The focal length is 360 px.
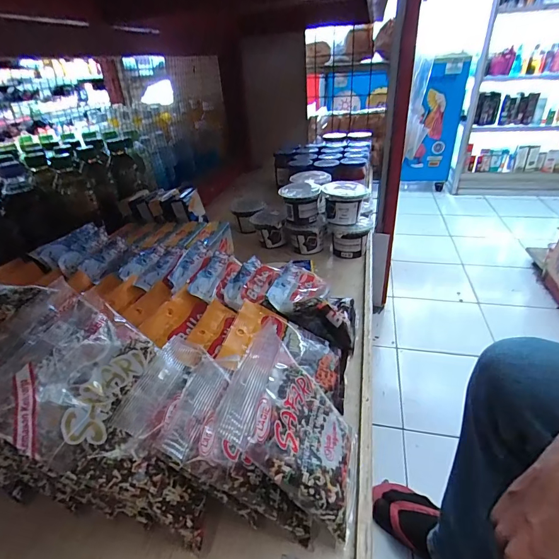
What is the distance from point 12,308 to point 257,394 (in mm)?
197

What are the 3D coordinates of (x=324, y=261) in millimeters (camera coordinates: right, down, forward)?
(71, -28, 578)

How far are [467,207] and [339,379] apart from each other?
6.818ft

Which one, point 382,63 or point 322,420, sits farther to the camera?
point 382,63

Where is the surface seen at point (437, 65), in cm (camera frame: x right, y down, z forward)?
(77.7, -105.3, 181.4)

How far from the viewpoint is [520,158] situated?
2.069m

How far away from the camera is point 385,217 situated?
3.851ft

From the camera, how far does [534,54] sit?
73.53 inches

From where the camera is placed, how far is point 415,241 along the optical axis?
1702mm

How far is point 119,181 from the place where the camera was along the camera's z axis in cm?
64.3

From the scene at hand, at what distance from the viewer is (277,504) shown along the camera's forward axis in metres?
0.233

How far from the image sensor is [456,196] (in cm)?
219.2

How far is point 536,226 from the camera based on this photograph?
5.997ft

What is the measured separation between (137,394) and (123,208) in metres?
0.406

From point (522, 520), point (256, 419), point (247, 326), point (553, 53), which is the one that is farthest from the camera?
point (553, 53)

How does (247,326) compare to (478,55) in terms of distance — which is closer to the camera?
(247,326)

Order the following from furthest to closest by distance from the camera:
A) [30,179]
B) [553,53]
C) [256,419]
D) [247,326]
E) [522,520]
[553,53] > [30,179] > [247,326] > [522,520] > [256,419]

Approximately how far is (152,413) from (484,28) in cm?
233.9

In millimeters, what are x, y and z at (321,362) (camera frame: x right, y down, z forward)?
(40, 81, 348)

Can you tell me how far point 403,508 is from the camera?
0.682 meters

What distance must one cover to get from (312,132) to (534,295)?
38.72 inches

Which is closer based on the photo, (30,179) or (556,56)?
(30,179)

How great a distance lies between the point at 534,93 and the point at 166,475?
246.7 cm
